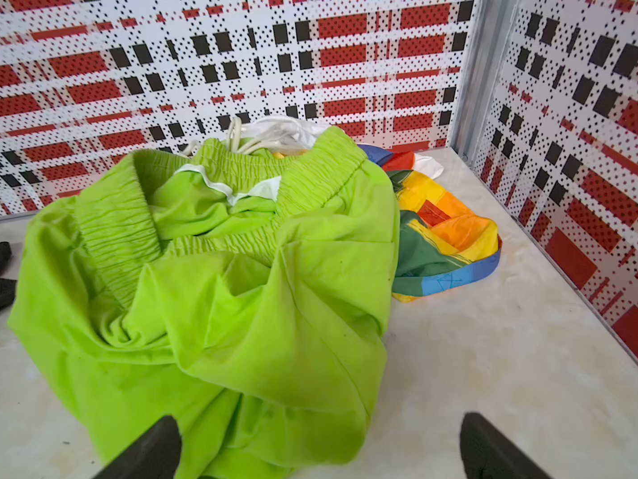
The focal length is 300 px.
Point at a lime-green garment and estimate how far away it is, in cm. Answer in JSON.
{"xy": [197, 309], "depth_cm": 17.1}
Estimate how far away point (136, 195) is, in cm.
23.1
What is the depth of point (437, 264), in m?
0.277
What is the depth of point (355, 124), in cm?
50.2
